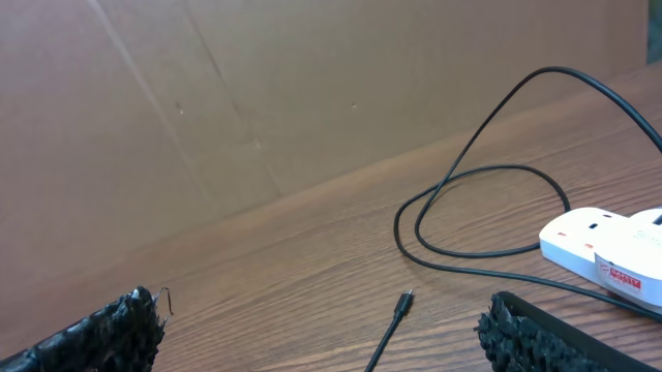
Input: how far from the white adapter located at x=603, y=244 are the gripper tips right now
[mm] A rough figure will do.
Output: 257
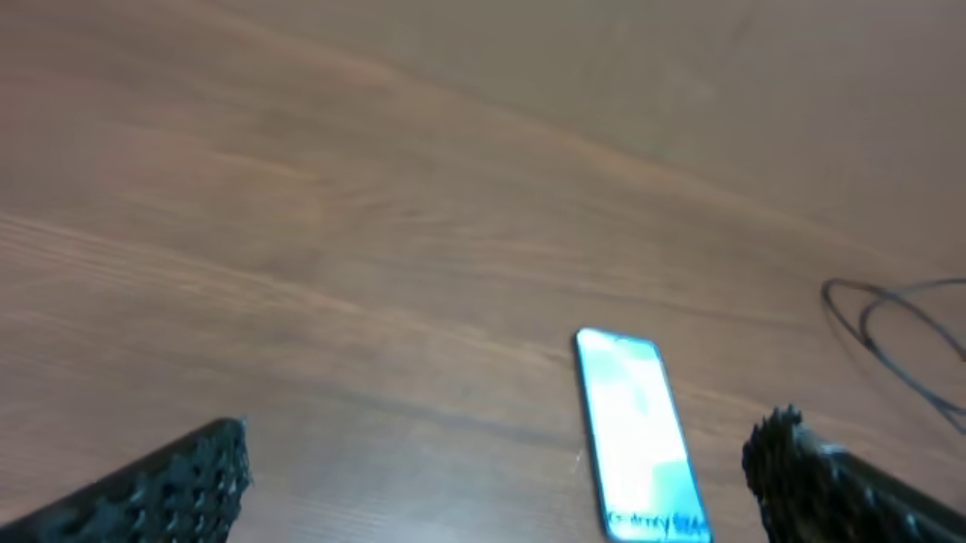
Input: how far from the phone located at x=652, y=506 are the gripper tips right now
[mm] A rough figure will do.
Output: 266
